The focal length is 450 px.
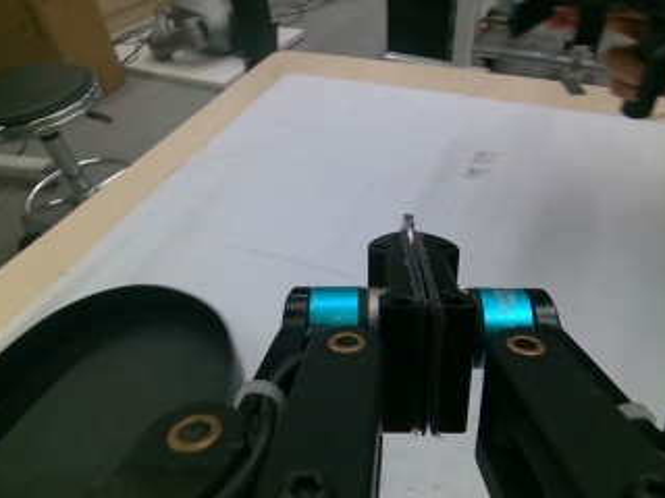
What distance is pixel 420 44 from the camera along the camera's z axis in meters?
2.04

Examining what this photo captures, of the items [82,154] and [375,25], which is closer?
[82,154]

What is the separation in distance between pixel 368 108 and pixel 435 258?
1.554 feet

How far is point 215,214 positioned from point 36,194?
48.07 inches

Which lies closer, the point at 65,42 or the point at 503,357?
the point at 503,357

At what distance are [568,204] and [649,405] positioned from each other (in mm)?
194

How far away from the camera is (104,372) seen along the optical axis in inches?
12.33

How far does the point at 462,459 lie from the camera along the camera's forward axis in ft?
0.82

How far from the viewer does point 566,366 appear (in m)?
0.06

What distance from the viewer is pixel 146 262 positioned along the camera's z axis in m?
0.39

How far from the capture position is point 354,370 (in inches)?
2.58

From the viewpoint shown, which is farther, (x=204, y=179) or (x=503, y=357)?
(x=204, y=179)

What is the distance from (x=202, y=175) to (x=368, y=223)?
0.613 feet

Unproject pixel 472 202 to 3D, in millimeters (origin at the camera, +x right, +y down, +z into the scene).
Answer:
(129, -43, 407)

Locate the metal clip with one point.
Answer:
(408, 229)

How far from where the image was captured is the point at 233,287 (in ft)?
1.18

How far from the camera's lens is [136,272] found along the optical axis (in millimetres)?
379

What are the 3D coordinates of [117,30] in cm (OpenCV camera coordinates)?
(-120.9, -124.0, 262.8)

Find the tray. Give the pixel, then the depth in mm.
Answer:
(71,382), 309 mm
